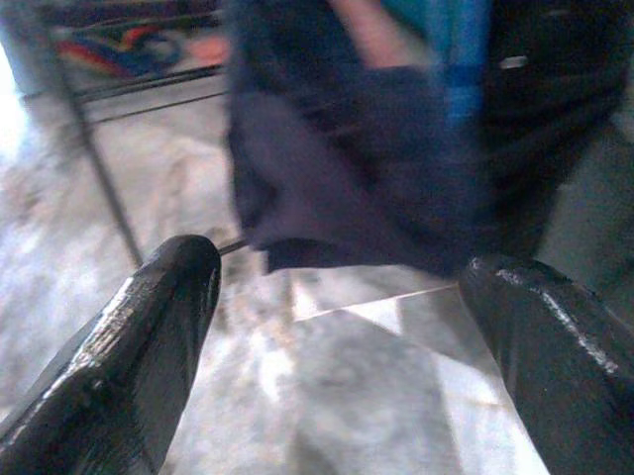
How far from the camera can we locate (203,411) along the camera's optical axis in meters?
0.748

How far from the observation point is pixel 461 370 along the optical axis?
2.734 ft

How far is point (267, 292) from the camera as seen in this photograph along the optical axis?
35.71 inches

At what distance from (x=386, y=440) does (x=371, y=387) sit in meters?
0.099

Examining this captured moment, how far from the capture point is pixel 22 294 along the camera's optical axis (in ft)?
2.809

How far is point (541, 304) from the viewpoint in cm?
7.1

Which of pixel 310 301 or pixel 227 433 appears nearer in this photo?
pixel 227 433

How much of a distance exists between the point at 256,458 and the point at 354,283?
1.350 ft

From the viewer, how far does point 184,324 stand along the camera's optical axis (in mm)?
75

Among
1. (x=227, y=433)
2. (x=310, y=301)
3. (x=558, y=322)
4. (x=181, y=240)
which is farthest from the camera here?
(x=310, y=301)

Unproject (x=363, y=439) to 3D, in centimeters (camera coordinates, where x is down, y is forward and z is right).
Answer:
(37.3, 73.9, 7.9)

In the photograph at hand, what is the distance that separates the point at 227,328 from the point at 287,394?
0.188 metres

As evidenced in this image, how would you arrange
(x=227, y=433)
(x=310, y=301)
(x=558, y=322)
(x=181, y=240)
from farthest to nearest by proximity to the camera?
(x=310, y=301), (x=227, y=433), (x=181, y=240), (x=558, y=322)

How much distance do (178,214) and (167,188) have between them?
100 millimetres

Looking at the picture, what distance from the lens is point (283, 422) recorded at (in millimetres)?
748

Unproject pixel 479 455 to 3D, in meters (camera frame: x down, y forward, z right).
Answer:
(0.401, 0.737, 0.293)

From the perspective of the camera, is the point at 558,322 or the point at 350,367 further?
the point at 350,367

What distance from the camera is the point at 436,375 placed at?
82.3cm

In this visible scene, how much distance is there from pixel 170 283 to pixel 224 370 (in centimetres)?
78.6

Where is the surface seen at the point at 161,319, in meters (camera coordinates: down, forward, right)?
(0.014, 0.066, -0.026)

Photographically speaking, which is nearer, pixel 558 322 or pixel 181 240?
pixel 558 322

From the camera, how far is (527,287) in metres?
0.075
